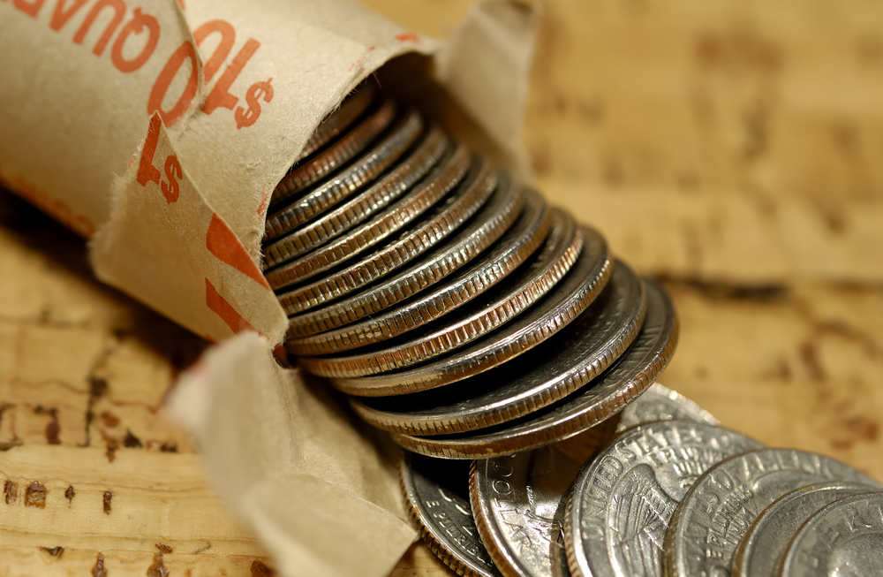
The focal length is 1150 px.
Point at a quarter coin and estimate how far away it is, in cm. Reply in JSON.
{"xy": [488, 322], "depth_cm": 8.5}
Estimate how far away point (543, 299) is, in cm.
8.9
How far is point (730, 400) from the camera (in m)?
0.106
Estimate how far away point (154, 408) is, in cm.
9.7
